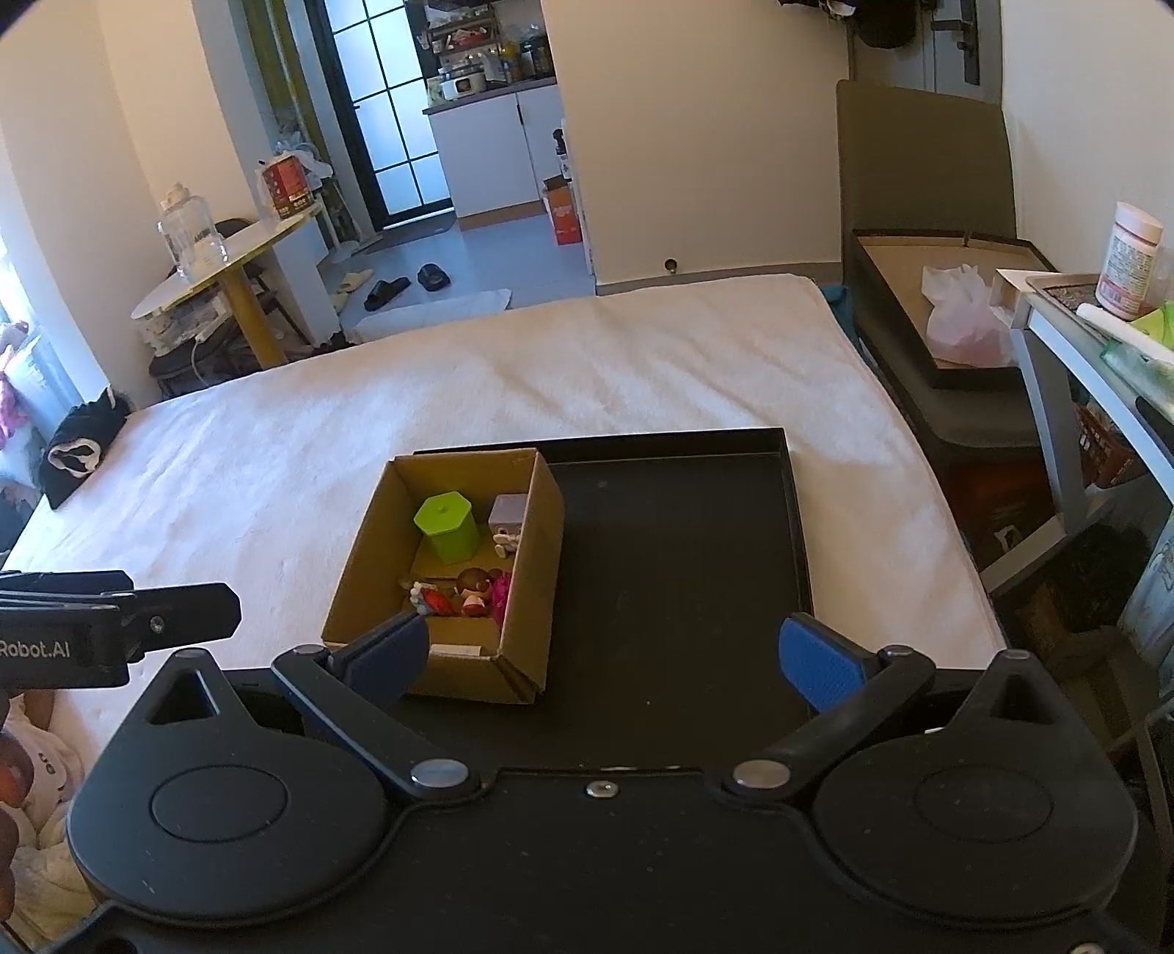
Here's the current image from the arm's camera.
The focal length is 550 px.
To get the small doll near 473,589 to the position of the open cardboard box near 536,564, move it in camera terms 6.2 centimetres right, 3.0 centimetres up and 3.8 centimetres back.
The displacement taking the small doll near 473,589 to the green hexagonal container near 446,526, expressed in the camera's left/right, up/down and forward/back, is 2.9 centimetres left, 5.5 centimetres up and 1.7 centimetres forward.
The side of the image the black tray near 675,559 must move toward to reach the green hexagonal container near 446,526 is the left.
